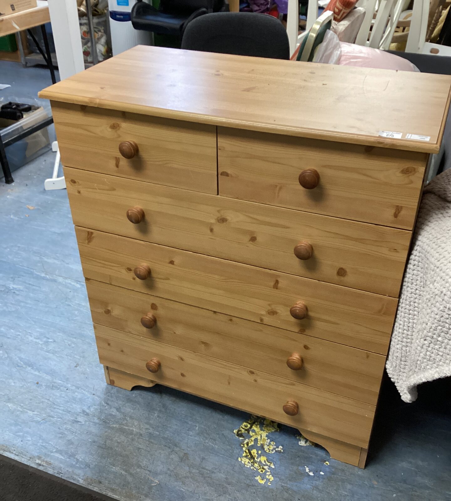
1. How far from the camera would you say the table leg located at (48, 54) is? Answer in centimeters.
401.3 cm
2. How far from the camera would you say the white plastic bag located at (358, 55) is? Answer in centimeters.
247.4 cm
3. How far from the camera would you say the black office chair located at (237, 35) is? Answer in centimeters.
261.0 cm
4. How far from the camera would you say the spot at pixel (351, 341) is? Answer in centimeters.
195.6 cm
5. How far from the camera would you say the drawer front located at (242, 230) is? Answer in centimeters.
192.2 cm
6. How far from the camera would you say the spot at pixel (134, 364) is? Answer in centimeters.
229.7 cm
